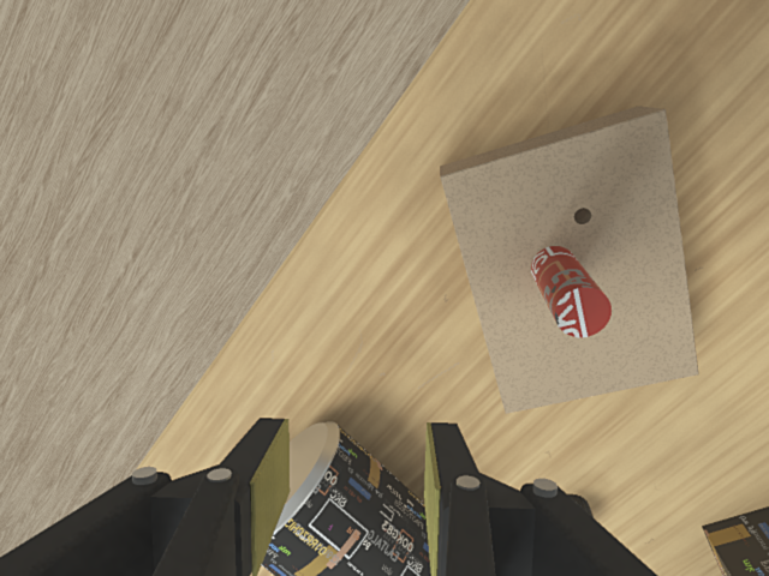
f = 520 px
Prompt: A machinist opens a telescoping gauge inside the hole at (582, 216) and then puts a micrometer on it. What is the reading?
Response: 0.3 inches

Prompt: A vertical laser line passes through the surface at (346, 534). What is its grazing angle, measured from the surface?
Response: 51 deg

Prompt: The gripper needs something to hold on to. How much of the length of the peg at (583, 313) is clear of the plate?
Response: 1.9 inches

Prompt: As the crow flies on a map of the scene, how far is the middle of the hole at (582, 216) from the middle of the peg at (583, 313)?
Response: 0.9 inches

